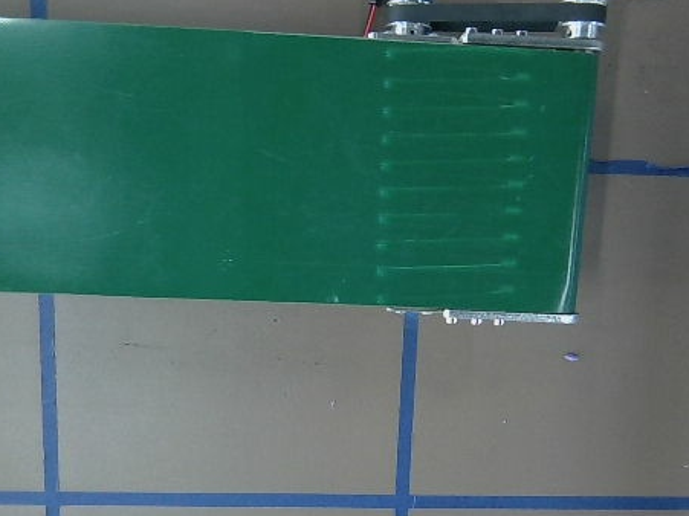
Of pixel (500, 147) and pixel (121, 460), the one nearer the lens is pixel (500, 147).
Taking depth into account, pixel (187, 368) and pixel (307, 478) are 11.5 cm apart.
The estimated depth of pixel (307, 478) from the camera is 49.2 cm.
